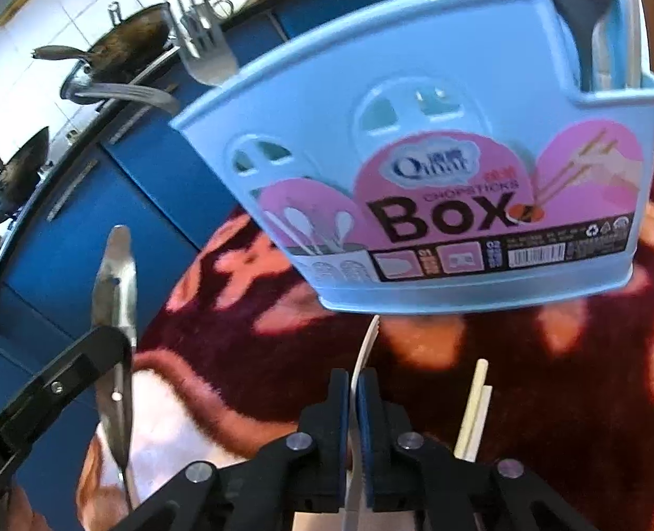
The distance from the camera to pixel (569,143) comes out to 75 mm.
The distance separating the light blue utensil box located at (454,168) and pixel (347,121) is roughly 37 mm.
Out of the metal utensil located at (114,295) and pixel (522,192), closest to the camera is pixel (522,192).
Measured from the camera, the light blue utensil box located at (454,168) is 94 mm away.
Pixel (347,121) lies at roughly 95 mm from the camera.
The distance from the camera to pixel (545,108) is 70 mm.
In camera coordinates, pixel (180,355) has a depth of 228 mm.
